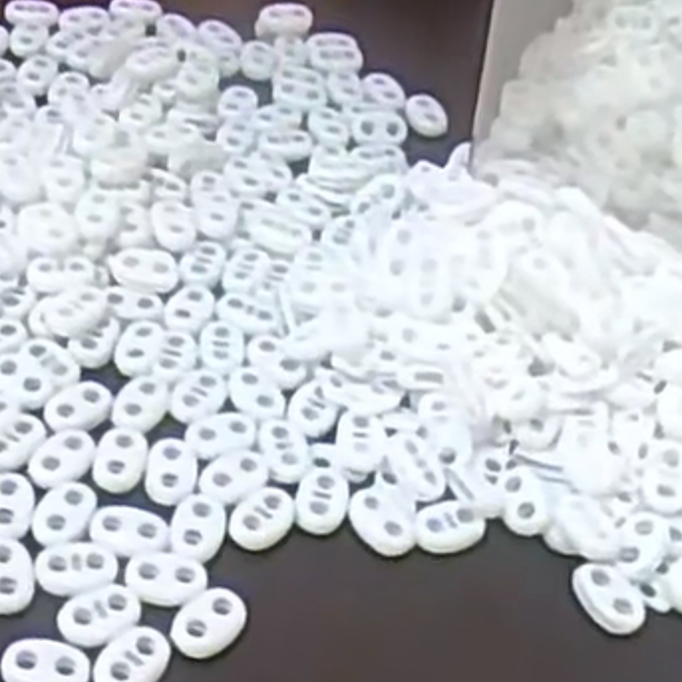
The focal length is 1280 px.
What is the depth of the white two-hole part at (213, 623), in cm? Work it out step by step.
Endpoints: (174, 648), (243, 601)
Physical size ~ 2.2 cm
Apparent size = sqrt((243 - 174)**2 + (648 - 601)**2) = 83 px
Depth = focal length * physical size / apparent size = 1280 * 2.2 / 83 = 33.9 cm
